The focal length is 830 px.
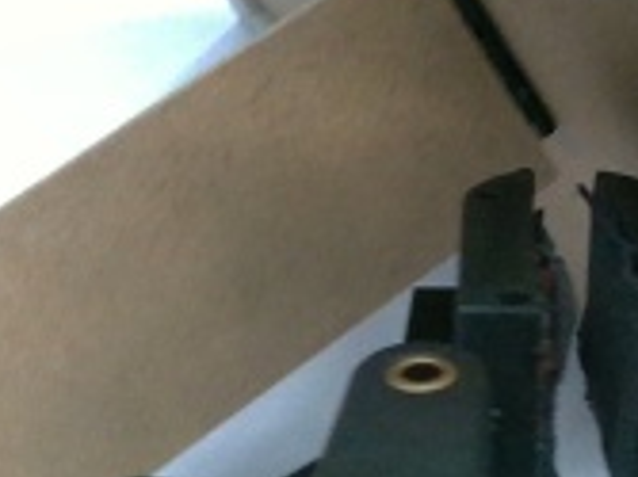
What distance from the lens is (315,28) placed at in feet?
0.40

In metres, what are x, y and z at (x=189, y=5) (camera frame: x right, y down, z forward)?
(-0.045, -0.084, 0.310)

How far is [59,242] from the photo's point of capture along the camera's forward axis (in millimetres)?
133

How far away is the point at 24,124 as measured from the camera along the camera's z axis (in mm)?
272

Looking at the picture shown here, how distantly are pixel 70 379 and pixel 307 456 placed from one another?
7.8cm

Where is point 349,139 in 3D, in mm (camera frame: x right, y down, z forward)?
(5, -15, 131)

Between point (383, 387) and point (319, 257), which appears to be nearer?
point (383, 387)

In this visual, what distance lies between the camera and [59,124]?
273mm

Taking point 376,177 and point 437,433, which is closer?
point 437,433

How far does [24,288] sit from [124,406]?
0.03m

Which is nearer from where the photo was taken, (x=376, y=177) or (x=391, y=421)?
(x=391, y=421)

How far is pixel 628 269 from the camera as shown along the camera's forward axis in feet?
0.27

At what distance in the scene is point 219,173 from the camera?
0.13 meters

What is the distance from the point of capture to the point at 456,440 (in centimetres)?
6.1

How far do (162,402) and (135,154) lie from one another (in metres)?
0.04

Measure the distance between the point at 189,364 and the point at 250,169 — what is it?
1.43 inches

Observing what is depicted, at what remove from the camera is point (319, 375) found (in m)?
0.22

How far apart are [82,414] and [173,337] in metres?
0.02

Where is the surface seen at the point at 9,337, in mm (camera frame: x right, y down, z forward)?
(-47, 15, 140)

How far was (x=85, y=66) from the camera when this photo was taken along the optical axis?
289 millimetres

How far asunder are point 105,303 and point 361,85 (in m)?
0.05
